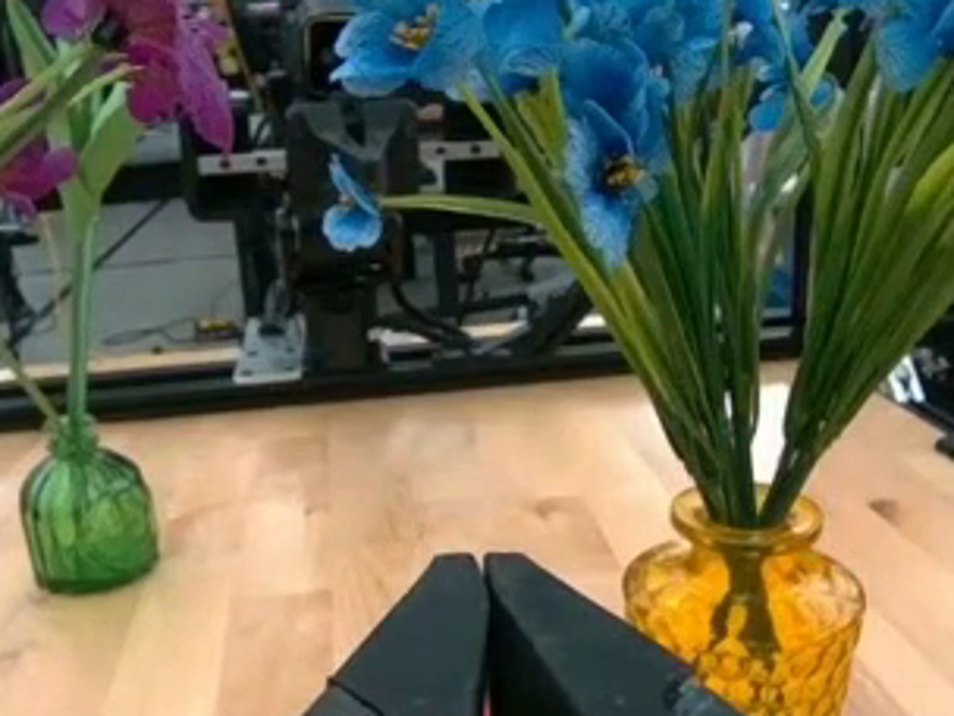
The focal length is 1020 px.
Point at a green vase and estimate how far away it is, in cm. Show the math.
Location: (86, 497)
Edge pixels: (68, 418), (102, 588)
Apparent size = sqrt((102 - 68)^2 + (588 - 418)^2) = 173 px
Real size ≈ 8.7 cm
Distance from the camera = focal length * real size / apparent size = 1020 * 8.7 / 173 = 51.3 cm
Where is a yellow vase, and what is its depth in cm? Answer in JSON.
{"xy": [748, 604], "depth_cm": 30.4}
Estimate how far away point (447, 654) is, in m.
0.081
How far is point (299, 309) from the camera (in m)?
0.781
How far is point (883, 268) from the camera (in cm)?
26.8
